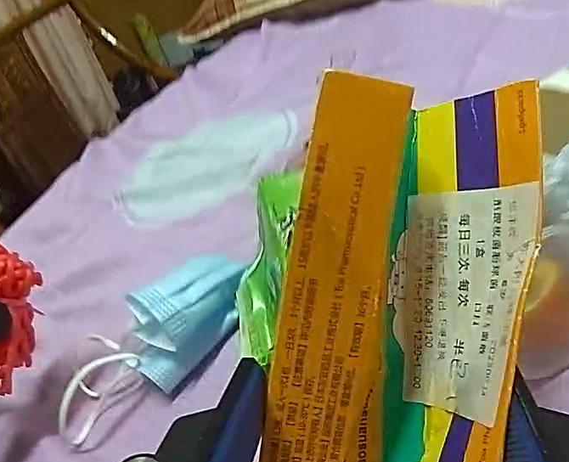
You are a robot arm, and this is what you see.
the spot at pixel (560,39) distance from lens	37.8 cm.
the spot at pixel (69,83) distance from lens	188.7 cm.
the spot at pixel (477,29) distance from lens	44.9 cm.
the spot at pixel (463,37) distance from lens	44.1 cm.
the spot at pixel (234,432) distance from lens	9.4 cm.
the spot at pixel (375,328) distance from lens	10.9 cm.
